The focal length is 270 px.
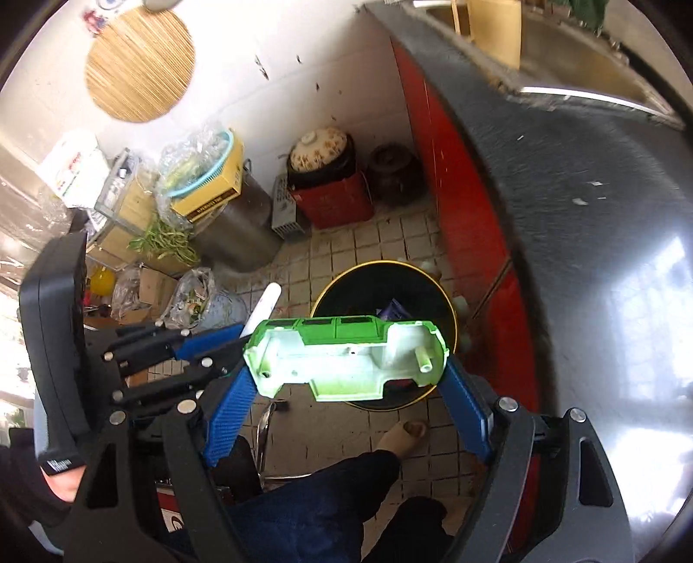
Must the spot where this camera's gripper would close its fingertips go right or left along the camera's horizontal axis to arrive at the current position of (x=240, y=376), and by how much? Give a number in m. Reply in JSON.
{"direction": "left", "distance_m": 0.039}

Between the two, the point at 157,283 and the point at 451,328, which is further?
the point at 157,283

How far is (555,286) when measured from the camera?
100mm

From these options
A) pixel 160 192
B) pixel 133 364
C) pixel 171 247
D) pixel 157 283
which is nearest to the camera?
pixel 133 364

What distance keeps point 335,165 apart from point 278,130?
0.29 meters

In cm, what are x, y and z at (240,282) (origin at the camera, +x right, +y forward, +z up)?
(-44.6, 102.9, 0.3)

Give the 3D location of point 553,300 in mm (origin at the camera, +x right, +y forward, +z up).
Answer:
(98, 99, -8)

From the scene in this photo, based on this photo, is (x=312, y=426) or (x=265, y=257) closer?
(x=312, y=426)

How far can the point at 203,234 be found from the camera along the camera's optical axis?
2.418 ft

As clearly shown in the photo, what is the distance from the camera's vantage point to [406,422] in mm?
655

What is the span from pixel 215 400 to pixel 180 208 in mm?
783

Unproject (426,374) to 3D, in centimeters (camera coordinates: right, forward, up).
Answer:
(3.2, 10.1, -3.8)

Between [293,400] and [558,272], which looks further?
[293,400]

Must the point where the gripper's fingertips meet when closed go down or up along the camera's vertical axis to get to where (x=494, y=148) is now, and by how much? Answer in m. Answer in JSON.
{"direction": "up", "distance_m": 0.122}

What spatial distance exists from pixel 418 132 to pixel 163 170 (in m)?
0.74

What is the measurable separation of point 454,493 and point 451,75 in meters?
0.90

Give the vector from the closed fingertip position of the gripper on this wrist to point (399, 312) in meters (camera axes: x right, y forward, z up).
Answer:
(0.100, 0.387, -0.021)

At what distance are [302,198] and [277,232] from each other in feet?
0.59

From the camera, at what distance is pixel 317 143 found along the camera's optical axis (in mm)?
722

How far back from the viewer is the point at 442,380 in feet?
0.32

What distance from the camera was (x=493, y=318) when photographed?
1.056 feet

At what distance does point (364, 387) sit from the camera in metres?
0.10

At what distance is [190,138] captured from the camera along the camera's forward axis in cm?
59.0

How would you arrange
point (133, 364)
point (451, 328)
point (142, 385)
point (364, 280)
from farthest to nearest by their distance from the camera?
1. point (364, 280)
2. point (451, 328)
3. point (133, 364)
4. point (142, 385)

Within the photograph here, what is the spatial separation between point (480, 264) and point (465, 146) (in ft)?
0.78

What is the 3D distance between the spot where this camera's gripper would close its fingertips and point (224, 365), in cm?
7.1

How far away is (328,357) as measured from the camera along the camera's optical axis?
0.346 feet
